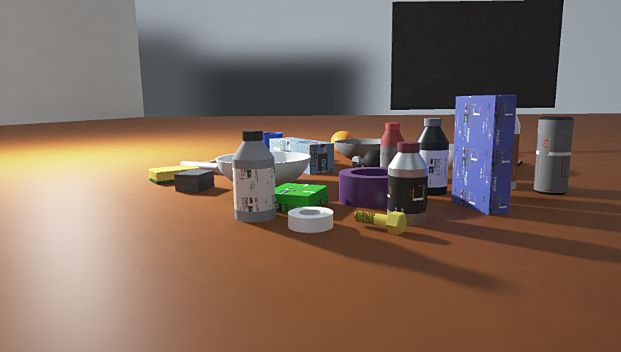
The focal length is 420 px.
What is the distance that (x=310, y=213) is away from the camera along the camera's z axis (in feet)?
1.907

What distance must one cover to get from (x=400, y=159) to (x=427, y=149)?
185 mm

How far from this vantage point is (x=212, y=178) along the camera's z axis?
2.757 feet

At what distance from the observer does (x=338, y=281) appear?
391mm

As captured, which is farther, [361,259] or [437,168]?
[437,168]

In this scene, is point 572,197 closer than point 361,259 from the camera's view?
No

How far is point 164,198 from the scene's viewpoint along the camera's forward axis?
0.749 metres

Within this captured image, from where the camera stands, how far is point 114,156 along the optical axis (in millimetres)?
1378

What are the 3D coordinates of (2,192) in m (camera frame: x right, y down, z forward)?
(-0.601, 0.032, 0.822)

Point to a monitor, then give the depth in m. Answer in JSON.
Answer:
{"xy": [474, 52], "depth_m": 1.253}

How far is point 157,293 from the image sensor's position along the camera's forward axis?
1.215ft

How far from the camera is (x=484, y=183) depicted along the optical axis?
61.0cm

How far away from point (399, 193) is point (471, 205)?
0.492 feet

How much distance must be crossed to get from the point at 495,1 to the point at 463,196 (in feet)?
2.768

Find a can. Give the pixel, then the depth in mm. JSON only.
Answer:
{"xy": [553, 155], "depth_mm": 716}

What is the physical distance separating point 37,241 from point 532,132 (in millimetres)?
2208

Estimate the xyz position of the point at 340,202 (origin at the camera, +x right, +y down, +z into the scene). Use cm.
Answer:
(5.0, 4.3, 69.6)

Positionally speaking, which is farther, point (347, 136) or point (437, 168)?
point (347, 136)

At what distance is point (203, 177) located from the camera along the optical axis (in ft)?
2.643

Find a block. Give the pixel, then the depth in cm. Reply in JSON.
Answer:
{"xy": [194, 180], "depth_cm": 79.0}
